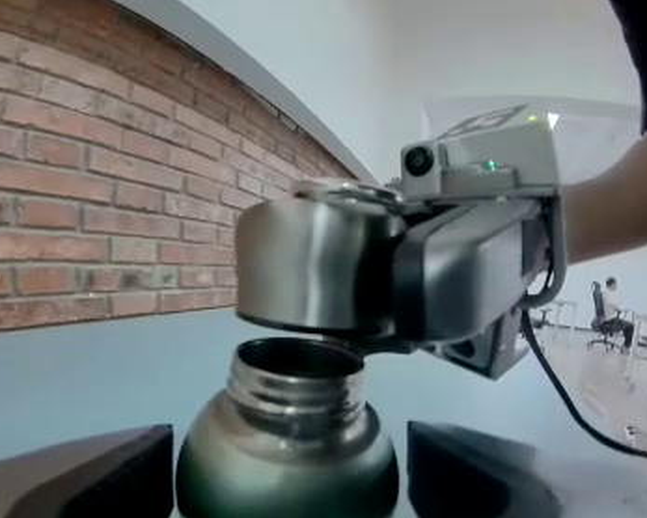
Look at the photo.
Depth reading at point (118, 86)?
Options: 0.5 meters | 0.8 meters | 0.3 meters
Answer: 0.5 meters
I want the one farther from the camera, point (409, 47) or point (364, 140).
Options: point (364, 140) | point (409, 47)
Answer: point (409, 47)
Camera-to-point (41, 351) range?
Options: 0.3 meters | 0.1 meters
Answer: 0.3 meters
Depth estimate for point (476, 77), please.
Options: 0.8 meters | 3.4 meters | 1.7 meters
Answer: 1.7 meters
